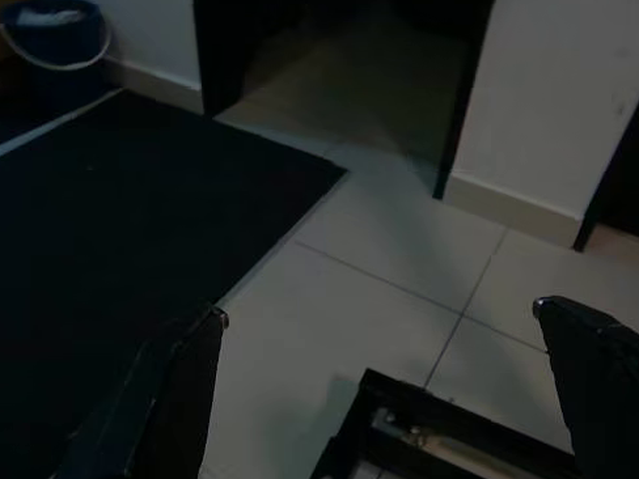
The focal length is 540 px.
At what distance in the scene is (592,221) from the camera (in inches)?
46.69

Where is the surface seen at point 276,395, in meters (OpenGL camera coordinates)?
(-0.075, -0.276, -0.941)

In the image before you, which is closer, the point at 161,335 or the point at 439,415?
the point at 161,335

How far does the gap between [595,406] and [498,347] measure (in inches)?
39.85

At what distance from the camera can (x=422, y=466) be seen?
29.92 inches

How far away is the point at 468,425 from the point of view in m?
0.803

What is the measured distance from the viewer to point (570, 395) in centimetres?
9.2

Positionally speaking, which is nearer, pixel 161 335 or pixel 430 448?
pixel 161 335

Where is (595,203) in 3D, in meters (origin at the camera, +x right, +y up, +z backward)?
(0.610, 0.080, -1.165)

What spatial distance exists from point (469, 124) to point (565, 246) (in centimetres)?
36.8

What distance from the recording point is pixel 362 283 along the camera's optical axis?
114.2 centimetres

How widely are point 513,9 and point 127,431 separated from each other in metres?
1.165

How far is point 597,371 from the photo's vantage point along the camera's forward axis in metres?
0.084

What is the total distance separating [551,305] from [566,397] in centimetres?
1.9

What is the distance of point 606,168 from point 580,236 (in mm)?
174

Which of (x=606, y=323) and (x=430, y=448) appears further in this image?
(x=430, y=448)

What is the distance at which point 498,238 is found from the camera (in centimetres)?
126.2

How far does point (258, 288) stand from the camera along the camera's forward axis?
1116 millimetres

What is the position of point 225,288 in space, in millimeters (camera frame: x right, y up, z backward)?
(-194, -102, -1110)

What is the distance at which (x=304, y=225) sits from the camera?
4.148ft

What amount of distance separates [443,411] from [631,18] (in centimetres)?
78.6
